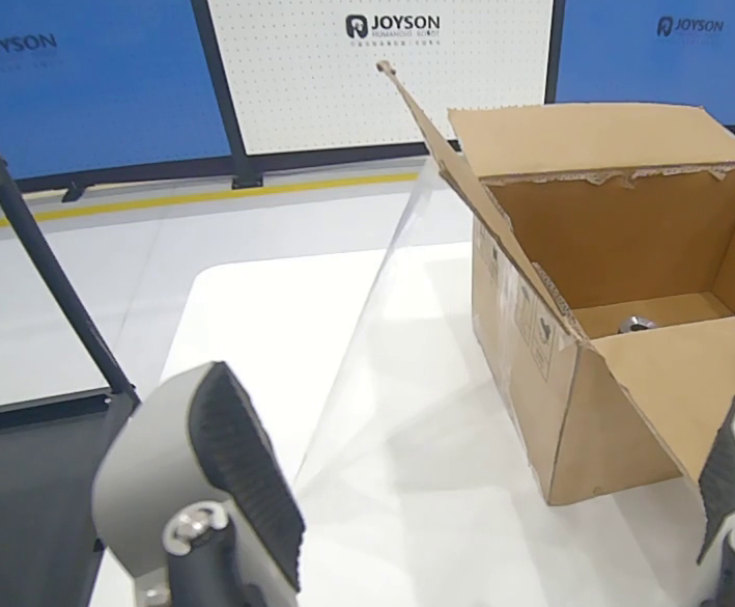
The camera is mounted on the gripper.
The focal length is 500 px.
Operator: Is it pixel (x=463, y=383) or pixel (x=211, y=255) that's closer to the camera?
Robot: pixel (x=463, y=383)
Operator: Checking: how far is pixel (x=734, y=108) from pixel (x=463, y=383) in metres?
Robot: 3.08 m
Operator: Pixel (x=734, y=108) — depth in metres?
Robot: 2.54 m
